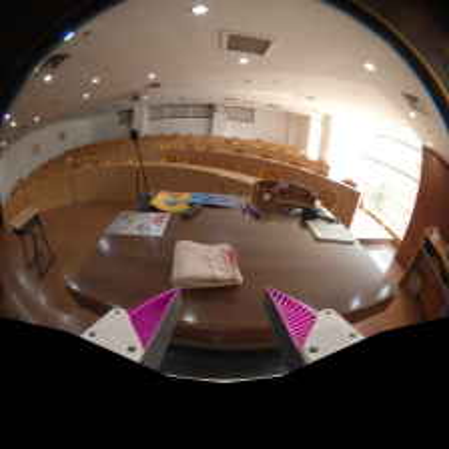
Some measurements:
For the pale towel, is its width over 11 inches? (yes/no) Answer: No
